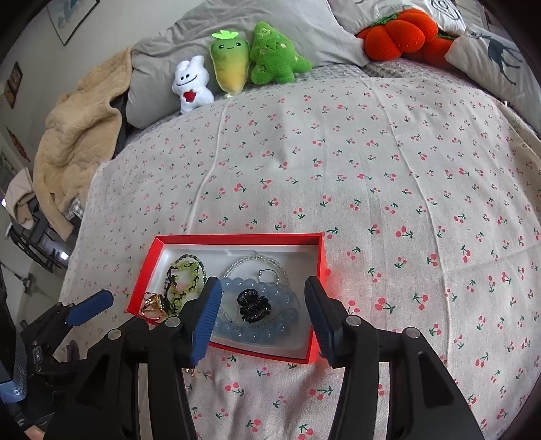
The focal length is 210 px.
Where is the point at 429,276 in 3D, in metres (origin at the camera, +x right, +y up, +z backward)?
(0.147, -0.042, -0.140)

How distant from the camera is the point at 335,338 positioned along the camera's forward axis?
0.067 meters

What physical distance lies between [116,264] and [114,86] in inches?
32.79

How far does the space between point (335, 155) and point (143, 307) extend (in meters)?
0.291

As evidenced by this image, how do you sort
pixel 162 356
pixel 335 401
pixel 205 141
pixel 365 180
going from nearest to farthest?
1. pixel 162 356
2. pixel 335 401
3. pixel 365 180
4. pixel 205 141

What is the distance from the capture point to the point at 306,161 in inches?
10.56

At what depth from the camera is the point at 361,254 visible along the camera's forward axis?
17.9 cm

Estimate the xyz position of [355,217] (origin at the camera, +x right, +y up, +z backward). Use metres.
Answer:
(0.093, 0.012, -0.199)

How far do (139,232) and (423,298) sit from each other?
394mm

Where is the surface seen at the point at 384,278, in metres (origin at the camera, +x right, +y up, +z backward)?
(0.105, -0.043, -0.158)

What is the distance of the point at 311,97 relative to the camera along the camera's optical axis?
0.307m

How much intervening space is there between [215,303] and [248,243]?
82 mm

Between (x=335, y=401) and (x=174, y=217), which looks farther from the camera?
(x=174, y=217)

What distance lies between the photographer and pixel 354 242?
0.617ft

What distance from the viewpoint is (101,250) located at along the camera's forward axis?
333 millimetres

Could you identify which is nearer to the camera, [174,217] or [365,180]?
[365,180]

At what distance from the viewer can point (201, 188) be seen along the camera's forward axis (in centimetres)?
30.1

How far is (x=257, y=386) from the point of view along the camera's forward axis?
143 mm

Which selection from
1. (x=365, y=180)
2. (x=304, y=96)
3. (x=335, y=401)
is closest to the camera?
(x=335, y=401)

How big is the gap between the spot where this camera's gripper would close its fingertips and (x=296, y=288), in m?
0.032

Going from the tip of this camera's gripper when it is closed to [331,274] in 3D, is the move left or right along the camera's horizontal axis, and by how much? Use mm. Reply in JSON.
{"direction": "right", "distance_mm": 60}

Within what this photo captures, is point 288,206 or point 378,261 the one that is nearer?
point 378,261

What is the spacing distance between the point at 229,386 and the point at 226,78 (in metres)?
0.635

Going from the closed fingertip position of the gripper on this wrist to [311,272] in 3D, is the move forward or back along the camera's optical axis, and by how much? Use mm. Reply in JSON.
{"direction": "forward", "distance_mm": 21}

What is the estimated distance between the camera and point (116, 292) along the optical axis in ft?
0.815

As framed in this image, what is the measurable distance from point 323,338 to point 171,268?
0.166 meters

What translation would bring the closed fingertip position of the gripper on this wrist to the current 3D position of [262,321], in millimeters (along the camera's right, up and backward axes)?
(-3, -32, -16)
